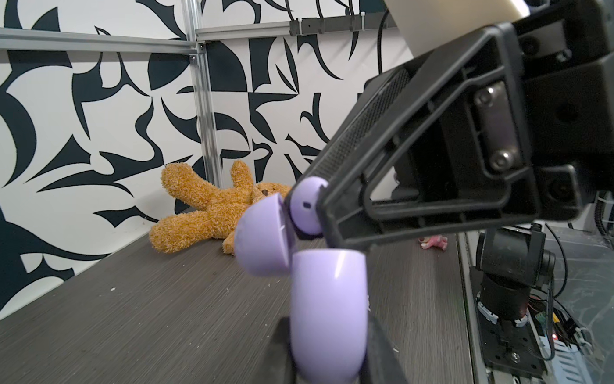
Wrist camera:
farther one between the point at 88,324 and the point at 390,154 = The point at 88,324
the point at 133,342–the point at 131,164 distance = 42.4 centimeters
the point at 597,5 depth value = 7.8 centimeters
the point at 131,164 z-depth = 74.2 centimeters
